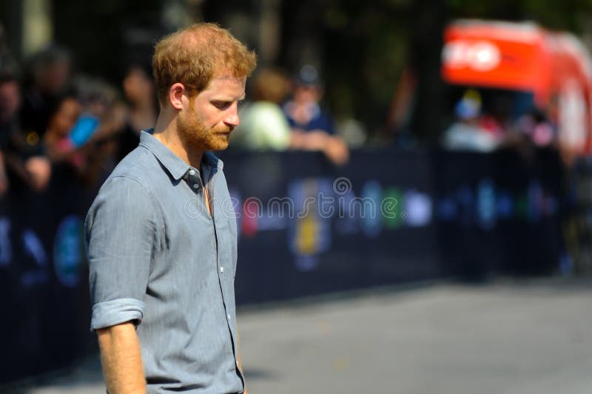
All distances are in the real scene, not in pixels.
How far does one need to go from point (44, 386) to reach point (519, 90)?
91.4 feet

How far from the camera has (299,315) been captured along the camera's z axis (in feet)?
76.2

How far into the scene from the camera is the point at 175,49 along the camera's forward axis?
6.70 m

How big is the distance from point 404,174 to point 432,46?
303 inches

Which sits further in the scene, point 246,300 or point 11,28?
point 11,28

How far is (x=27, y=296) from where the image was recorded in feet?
51.8

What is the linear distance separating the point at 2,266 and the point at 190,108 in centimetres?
841

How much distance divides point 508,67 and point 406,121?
2.76m

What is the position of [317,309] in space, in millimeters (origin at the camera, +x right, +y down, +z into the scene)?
(213, 1092, 24031)

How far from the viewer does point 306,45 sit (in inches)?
1657

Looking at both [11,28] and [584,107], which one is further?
[584,107]

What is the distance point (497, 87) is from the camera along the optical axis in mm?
43344

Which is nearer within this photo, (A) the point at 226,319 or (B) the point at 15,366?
(A) the point at 226,319

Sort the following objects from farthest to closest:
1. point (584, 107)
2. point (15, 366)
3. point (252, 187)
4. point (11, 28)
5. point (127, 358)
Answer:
point (584, 107) > point (11, 28) > point (252, 187) > point (15, 366) > point (127, 358)

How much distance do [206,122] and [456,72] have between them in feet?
123

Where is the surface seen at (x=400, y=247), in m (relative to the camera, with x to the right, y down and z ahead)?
(1.13, 0.54, 26.52)

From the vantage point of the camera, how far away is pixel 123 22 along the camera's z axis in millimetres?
54125

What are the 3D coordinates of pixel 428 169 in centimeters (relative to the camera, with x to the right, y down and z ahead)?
(148, -31, 2755)

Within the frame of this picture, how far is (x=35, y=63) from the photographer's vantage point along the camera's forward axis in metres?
17.7

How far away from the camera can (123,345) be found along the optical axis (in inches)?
253

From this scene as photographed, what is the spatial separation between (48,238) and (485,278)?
13994mm

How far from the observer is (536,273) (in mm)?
31828

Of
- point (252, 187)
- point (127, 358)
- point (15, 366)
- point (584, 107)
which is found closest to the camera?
point (127, 358)
